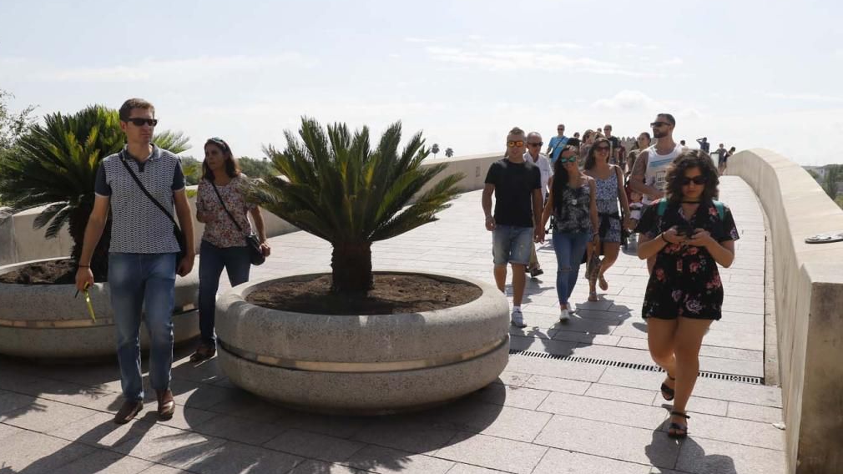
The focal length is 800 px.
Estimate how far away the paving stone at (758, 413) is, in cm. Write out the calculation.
Edge pixels: (728, 407), (782, 417)
True span ≈ 33.6 cm
Span in the image = √((782 − 728)² + (417 − 407)²) = 55 px
Distance = focal length × true span / span in the image = 800 × 33.6 / 55 = 488.7 cm
